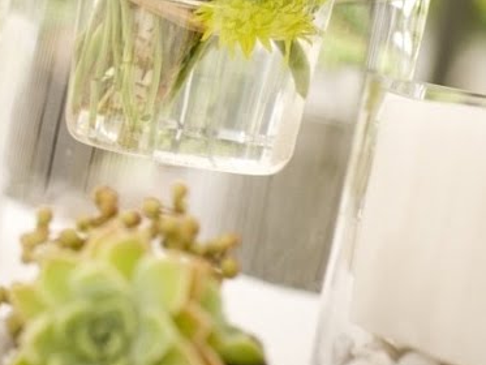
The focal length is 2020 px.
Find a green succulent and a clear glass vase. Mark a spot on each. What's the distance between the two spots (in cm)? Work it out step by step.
Green succulent: pixel (124, 322), depth ~ 59.5 cm
Clear glass vase: pixel (69, 166), depth ~ 75.8 cm
Gap across the image ~ 4.1 cm
Depth gap = 75.8 - 59.5 = 16.3 cm
Distance = sqrt(gap across the image**2 + depth gap**2) = sqrt(4.1**2 + 16.3**2) = 16.8 cm
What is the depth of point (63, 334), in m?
0.60
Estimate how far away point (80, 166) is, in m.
0.75
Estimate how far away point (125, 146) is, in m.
0.73
